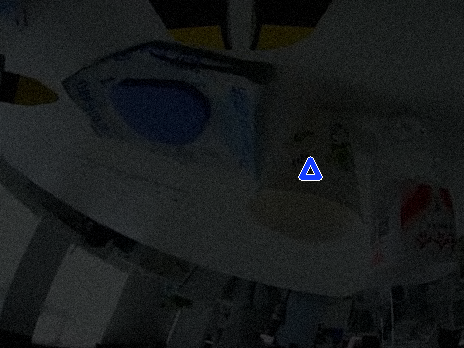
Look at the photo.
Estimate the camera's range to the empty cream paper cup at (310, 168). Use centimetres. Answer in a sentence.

Its depth is about 13.4 centimeters.

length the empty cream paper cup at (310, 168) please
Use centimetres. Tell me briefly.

Approximately 8.9 centimeters.

